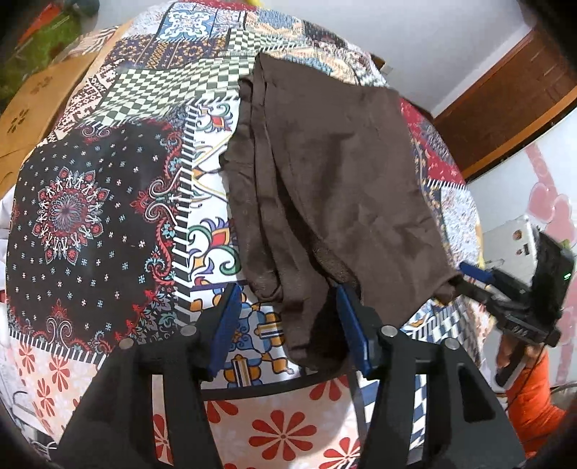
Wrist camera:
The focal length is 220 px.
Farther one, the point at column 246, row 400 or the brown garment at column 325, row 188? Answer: The brown garment at column 325, row 188.
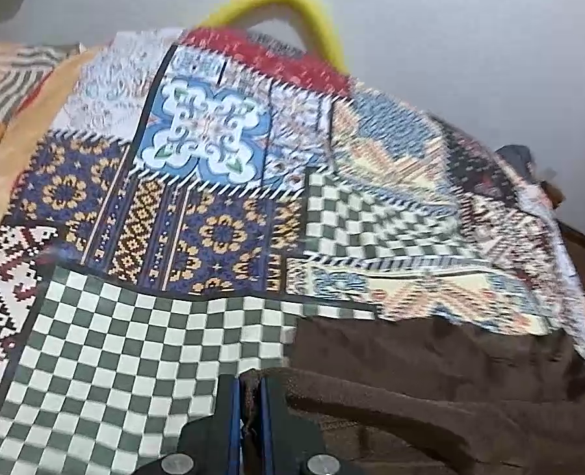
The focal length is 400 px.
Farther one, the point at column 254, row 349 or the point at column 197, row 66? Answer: The point at column 197, row 66.
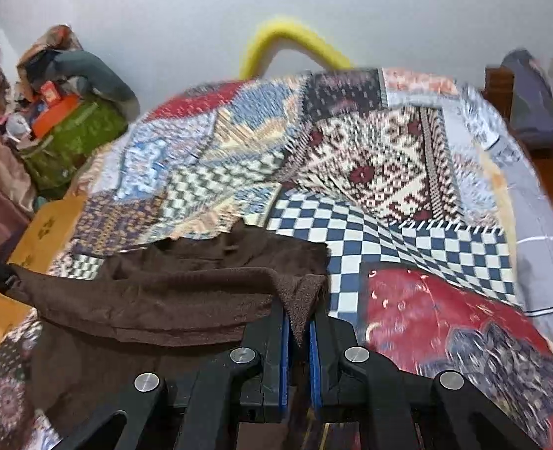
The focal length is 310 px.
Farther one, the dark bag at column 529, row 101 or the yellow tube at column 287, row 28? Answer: The yellow tube.
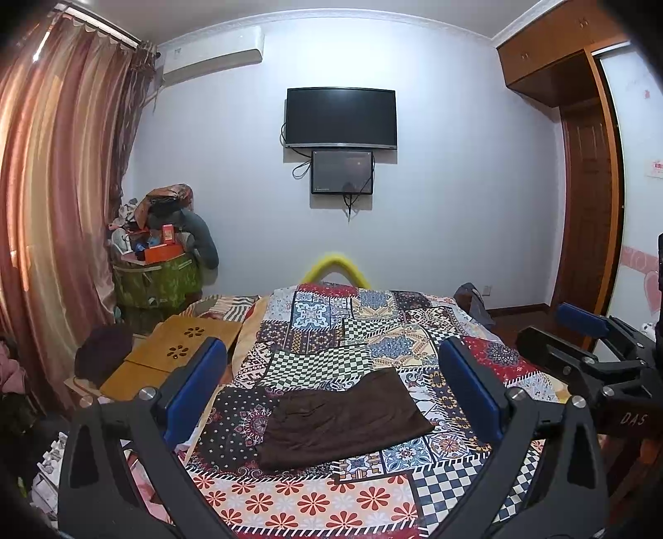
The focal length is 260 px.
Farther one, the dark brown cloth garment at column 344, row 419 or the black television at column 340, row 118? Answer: The black television.
